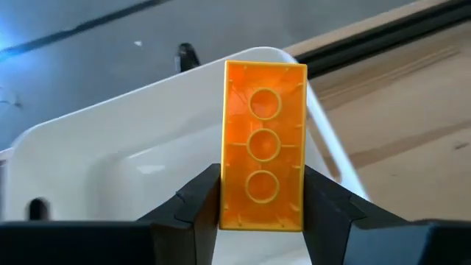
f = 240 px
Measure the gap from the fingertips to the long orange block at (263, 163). 23 mm
